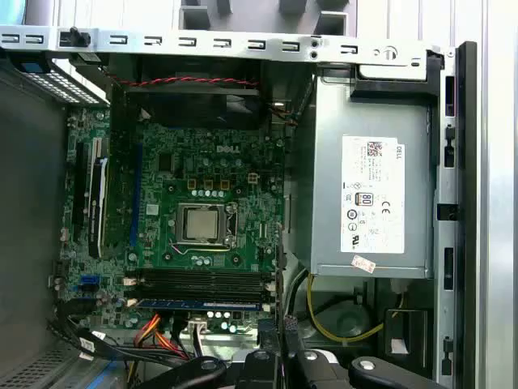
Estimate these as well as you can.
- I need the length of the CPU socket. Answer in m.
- 0.066 metres
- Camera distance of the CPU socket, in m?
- 0.348 metres
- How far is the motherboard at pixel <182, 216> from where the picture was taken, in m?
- 0.349 metres
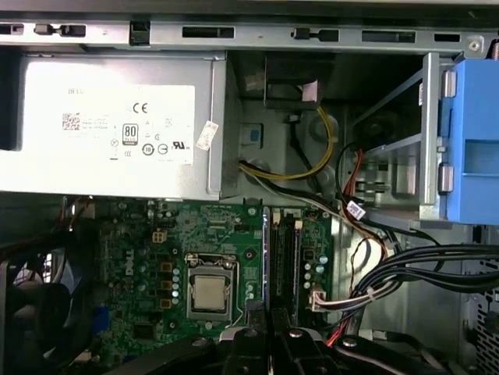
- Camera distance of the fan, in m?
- 0.222 metres
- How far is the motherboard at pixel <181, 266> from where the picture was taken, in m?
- 0.309 metres
